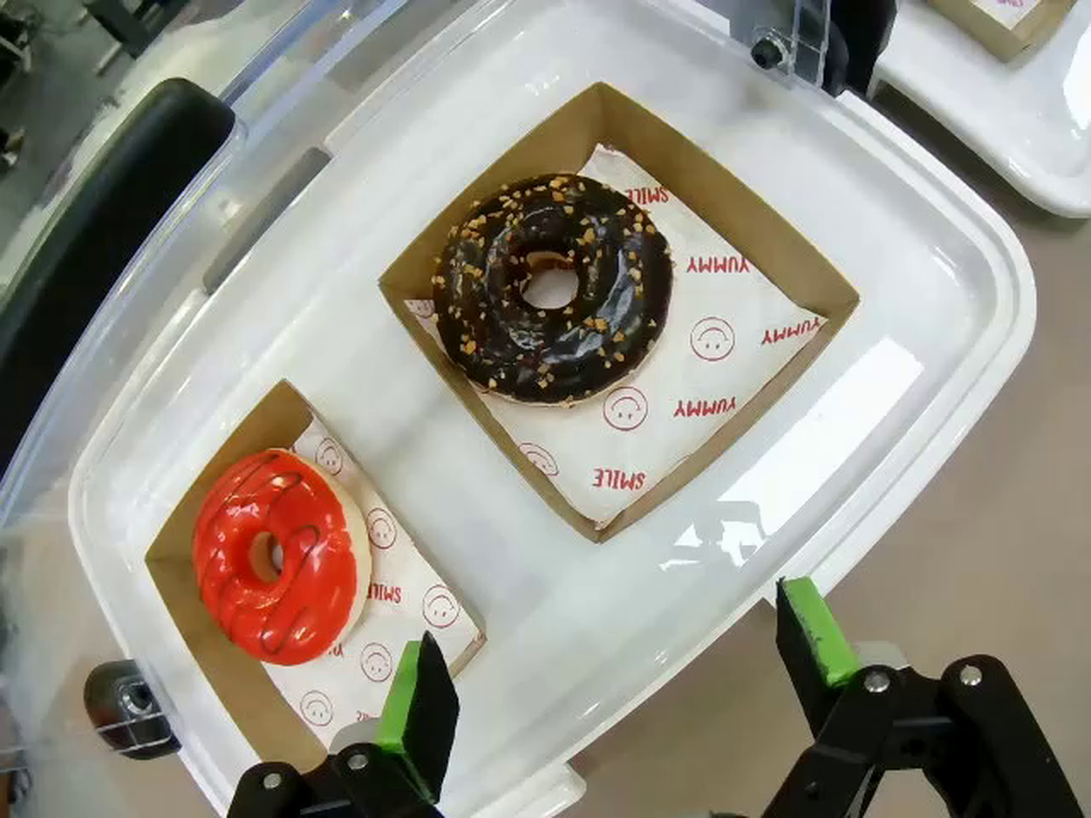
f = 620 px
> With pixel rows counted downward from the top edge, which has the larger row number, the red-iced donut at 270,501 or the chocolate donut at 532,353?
The red-iced donut.
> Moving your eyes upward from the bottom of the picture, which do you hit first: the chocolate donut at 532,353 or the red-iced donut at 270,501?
The red-iced donut.
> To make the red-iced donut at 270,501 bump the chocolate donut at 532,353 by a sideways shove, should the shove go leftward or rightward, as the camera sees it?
Rightward.
